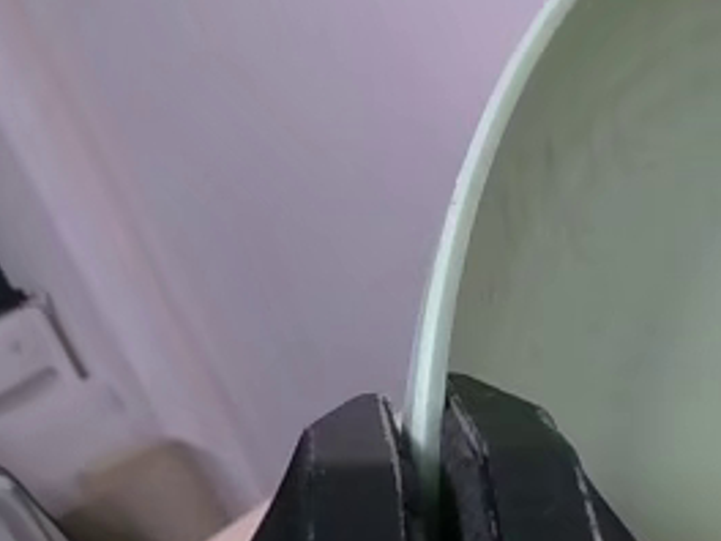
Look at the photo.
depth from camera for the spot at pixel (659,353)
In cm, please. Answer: Approximately 12.8 cm
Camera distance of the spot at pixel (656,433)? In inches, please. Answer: Approximately 4.9 in
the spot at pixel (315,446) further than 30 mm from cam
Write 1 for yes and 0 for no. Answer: 1
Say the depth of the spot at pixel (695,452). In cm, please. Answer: Approximately 12.6 cm
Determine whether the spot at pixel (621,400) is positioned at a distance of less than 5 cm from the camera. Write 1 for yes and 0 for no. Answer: 0
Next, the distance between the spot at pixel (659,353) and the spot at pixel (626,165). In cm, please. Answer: Approximately 2.2 cm
